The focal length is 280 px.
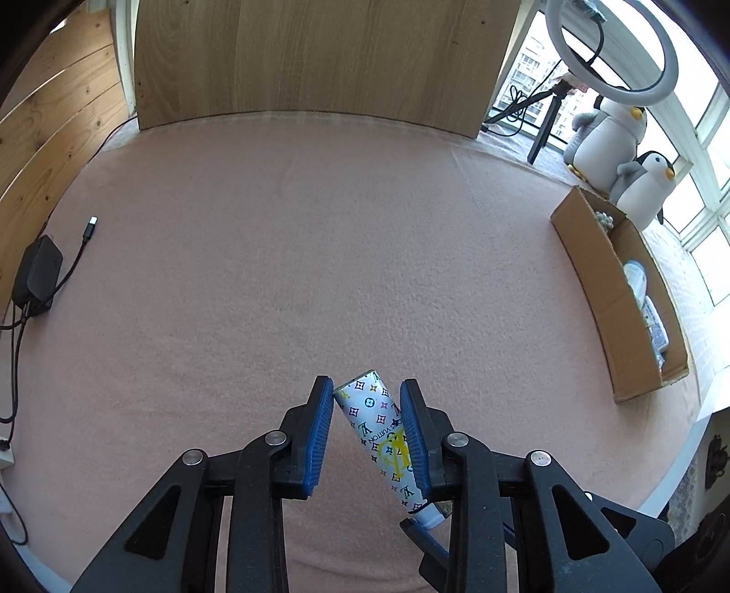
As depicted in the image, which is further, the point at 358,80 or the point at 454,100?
the point at 454,100

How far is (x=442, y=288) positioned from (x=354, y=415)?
0.135 meters

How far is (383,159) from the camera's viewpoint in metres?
0.283

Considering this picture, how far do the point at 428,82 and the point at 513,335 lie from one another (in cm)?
36.2

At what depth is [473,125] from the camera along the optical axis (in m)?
0.355

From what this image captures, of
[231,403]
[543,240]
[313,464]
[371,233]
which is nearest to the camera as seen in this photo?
[313,464]

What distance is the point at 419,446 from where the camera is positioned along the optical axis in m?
0.076

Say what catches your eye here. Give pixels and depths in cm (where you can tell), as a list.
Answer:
- cable [77, 259]
- open cardboard box [607, 292]: 21.7 cm
- wooden board [320, 59]
- pink felt table [292, 256]: 20.0 cm
- white lighter [381, 424]: 10.9 cm
- ring light [612, 50]

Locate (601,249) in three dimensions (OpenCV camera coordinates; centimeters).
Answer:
(25.7, -6.7, 22.2)

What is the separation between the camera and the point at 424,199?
0.852 feet

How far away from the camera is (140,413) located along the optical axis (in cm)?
12.7

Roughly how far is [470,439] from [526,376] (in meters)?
0.148

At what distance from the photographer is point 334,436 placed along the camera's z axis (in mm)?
149

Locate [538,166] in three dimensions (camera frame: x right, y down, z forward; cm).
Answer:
(31.7, -26.6, 39.5)

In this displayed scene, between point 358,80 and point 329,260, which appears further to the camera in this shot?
point 358,80

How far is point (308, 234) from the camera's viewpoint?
0.212m

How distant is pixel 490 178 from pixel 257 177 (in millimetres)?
283

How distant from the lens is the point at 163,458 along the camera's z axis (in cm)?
11.9
